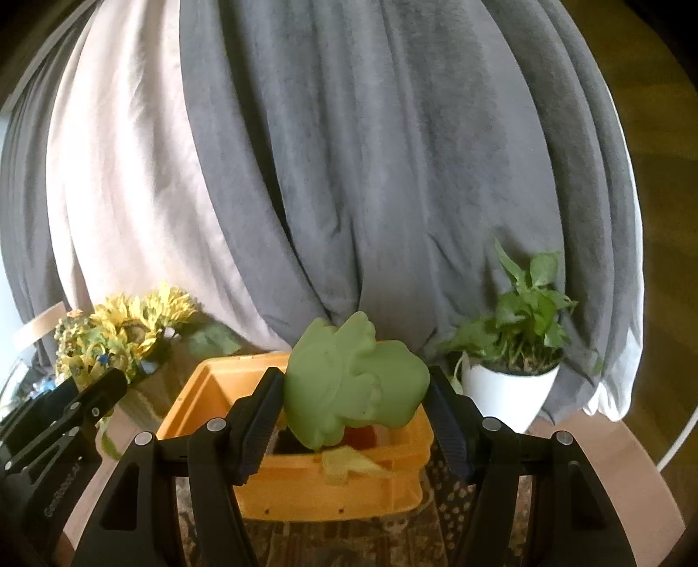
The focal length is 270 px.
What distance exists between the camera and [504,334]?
0.277 m

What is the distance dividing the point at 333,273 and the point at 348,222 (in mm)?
79

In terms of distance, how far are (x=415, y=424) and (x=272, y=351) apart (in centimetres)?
35.3

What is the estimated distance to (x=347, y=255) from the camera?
1.285 feet

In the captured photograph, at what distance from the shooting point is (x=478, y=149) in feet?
0.934

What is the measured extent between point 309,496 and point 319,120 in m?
0.490

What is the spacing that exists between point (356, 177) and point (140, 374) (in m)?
0.420

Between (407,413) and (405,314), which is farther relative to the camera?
(405,314)

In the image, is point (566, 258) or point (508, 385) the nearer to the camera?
point (508, 385)

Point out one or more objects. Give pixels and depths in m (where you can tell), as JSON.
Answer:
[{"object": "soft green toy", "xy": [349, 388], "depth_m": 0.093}, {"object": "white potted plant", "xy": [510, 375], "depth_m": 0.250}, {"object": "patterned rug", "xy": [384, 536]}]

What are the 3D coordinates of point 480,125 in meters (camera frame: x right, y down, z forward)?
(0.164, -0.224, 0.265)

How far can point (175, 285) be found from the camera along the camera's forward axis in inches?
15.18

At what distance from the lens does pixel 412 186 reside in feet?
1.017

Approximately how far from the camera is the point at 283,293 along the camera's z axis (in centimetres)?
39.8

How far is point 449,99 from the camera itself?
277 mm

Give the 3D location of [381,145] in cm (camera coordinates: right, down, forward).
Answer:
(3.4, -18.0, 27.7)

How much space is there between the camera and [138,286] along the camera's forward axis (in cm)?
40.0

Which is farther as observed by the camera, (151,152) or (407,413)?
(151,152)
